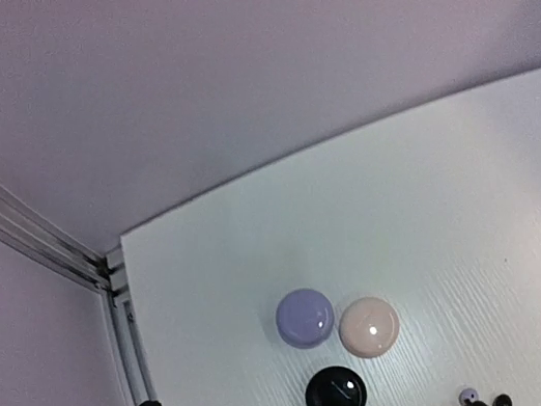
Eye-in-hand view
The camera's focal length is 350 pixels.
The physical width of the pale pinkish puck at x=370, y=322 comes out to 4.9cm.
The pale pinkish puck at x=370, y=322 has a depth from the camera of 28.4cm.
